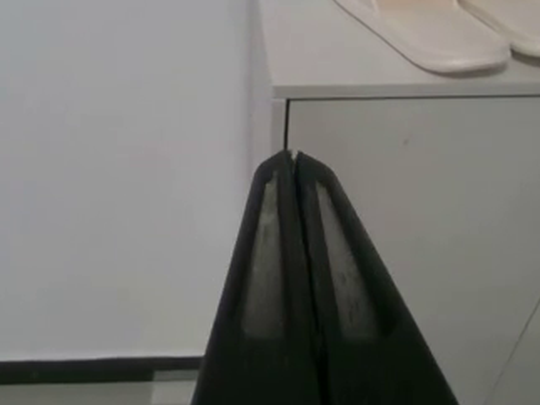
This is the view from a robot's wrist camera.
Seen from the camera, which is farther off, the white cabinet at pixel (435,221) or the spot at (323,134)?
The white cabinet at pixel (435,221)
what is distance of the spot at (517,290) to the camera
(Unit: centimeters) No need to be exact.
43 cm
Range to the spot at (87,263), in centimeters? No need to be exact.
69 cm
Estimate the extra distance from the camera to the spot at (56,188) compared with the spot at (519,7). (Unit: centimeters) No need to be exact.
25 cm
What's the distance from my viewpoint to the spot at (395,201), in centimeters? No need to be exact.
36 cm
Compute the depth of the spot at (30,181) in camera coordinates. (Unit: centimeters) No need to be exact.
60 cm
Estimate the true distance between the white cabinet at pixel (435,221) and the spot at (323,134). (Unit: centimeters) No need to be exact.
11 cm
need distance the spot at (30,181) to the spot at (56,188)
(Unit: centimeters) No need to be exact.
3 cm
